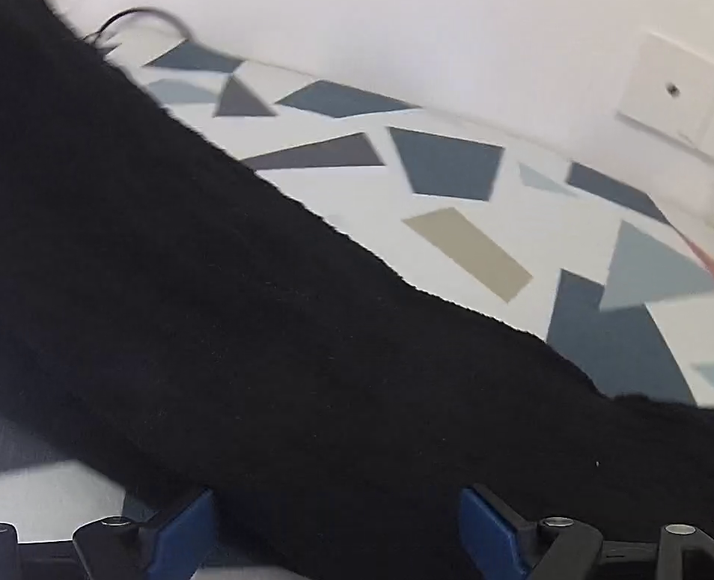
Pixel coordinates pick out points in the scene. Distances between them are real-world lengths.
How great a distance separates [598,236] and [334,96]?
29.1 cm

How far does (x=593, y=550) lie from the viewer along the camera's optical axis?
8.0 centimetres

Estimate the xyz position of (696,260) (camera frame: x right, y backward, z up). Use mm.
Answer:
(288, -415, 34)

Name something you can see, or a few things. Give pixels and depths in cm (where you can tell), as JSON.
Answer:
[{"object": "tabletop", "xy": [650, 319], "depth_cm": 32.6}, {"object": "black garment", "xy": [230, 319]}]

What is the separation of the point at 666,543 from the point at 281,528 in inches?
4.01

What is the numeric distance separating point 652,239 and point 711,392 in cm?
18.3

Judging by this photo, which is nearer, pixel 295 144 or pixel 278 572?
pixel 278 572

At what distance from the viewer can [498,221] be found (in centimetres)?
38.6

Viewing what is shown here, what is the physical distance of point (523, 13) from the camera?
451mm

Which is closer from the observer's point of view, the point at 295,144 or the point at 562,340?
the point at 562,340

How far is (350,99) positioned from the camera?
544mm

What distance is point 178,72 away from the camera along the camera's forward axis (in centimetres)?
54.6

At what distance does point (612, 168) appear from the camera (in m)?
0.517

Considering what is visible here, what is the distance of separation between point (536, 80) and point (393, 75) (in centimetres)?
14.3

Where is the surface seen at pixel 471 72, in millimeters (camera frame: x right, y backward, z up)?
(111, -508, 213)

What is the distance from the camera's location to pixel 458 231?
1.188 feet

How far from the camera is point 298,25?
52.3cm

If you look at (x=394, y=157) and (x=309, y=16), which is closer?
(x=394, y=157)
